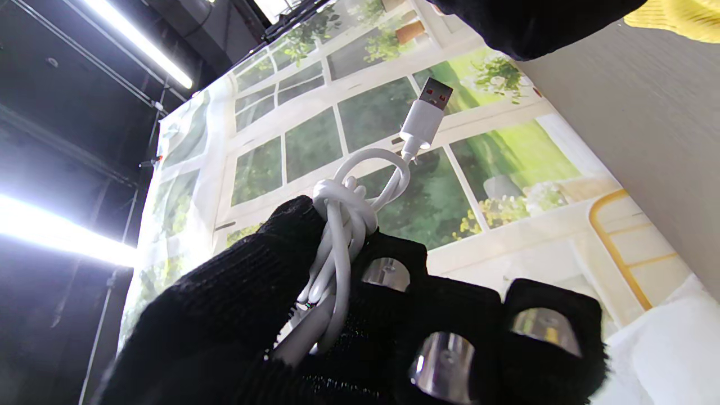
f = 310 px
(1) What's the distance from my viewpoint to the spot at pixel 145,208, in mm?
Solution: 862 millimetres
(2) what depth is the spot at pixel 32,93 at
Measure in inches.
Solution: 67.6 inches
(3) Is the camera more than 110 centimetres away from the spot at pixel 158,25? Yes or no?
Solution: yes
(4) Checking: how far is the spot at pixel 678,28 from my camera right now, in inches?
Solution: 8.8 inches
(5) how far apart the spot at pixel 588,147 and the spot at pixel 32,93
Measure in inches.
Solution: 102.0 inches
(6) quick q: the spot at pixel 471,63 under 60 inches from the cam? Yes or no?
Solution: yes
